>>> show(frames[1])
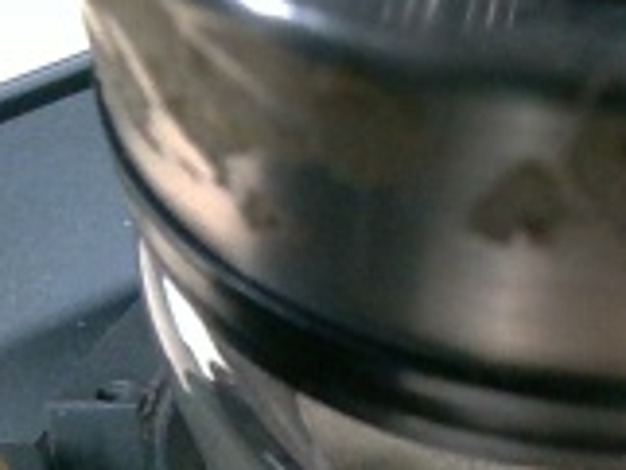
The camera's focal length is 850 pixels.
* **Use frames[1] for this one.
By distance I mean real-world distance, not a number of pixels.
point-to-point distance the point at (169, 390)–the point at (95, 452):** 0.8 cm
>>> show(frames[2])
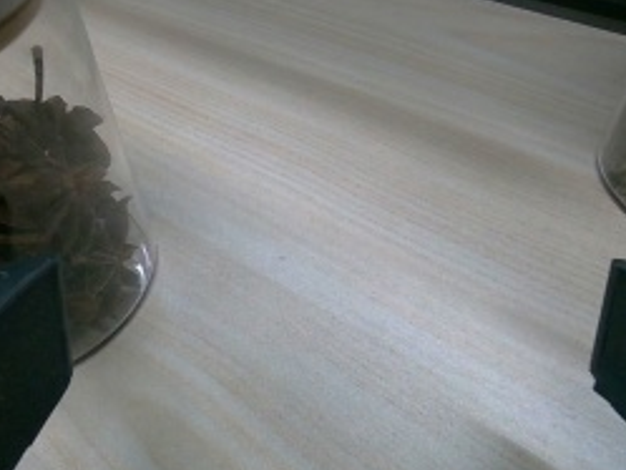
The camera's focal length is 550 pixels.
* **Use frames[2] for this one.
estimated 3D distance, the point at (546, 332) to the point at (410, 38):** 13.1 cm
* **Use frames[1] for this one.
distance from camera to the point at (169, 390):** 8.0 cm
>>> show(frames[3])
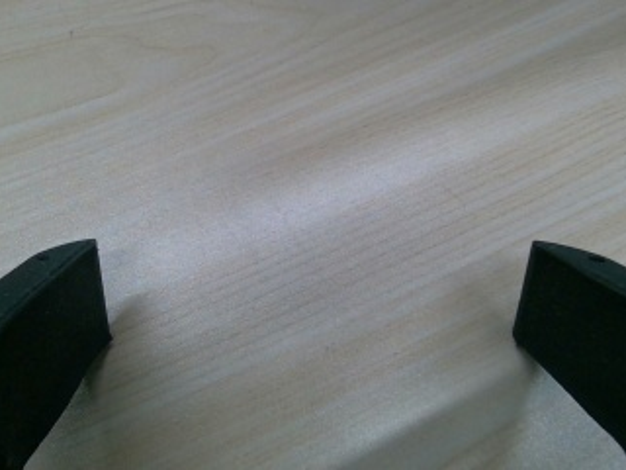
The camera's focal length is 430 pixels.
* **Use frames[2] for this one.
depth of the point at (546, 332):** 12.5 cm
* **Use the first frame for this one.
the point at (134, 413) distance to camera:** 7.5 cm
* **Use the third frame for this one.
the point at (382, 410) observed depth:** 9.4 cm
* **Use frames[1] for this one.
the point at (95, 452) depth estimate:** 7.6 cm
